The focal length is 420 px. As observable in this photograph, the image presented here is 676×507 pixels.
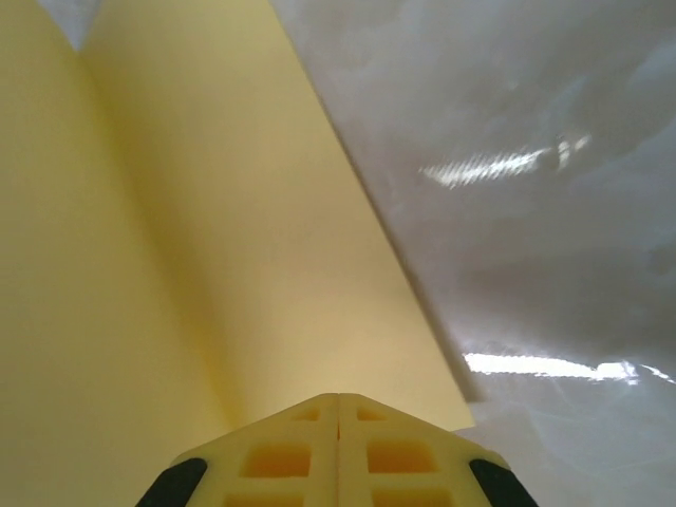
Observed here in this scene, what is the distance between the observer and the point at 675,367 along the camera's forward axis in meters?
0.091

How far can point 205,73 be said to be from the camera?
142 millimetres

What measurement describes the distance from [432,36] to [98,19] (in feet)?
0.464

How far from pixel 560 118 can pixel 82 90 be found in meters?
0.172

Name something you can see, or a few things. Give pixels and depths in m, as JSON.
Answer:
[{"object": "paper", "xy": [212, 231], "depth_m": 0.161}]

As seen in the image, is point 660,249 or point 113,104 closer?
point 660,249

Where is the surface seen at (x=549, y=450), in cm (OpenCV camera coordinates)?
(5.7, 5.2, 11.2)

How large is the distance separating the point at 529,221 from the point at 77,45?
0.636 ft

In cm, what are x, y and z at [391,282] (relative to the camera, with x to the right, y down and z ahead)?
(1.6, 0.7, 12.5)

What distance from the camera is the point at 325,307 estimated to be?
141 millimetres

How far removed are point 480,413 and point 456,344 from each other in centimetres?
2.2

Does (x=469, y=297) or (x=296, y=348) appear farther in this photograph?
(x=296, y=348)

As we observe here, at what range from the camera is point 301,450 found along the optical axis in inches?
2.76

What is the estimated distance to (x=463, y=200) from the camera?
0.107 metres

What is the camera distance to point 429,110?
10.5 centimetres

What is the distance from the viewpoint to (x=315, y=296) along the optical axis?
14.2cm

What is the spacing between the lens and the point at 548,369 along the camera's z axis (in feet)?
0.348

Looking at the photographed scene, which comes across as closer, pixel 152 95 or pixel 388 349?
pixel 388 349
